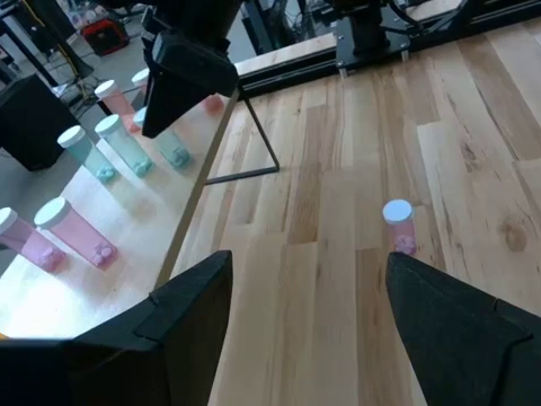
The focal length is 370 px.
Could you estimate how far the surface at (391, 146) is from the camera? Give it in inches.
=> ~19.4 inches
what depth is the surface at (300, 226) at
Give it in inches.
=> ~18.0 inches
Give me the depth of the surface at (459, 310). Give it in inches.
=> ~2.8 inches
camera-to-surface at (3, 74) minus camera-to-surface at (480, 298)? Give it in inches.
=> ~132.0 inches
Tell me the distance from the camera to the surface at (452, 137). Give it in inches.
=> ~18.1 inches
Please report the distance between the lens and the surface at (200, 120). Give it in inches.
=> ~16.6 inches
